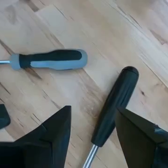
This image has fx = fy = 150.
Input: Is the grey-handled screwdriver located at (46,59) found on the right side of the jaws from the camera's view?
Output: No
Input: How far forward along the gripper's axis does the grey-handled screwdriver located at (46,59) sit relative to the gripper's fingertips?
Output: 99 mm
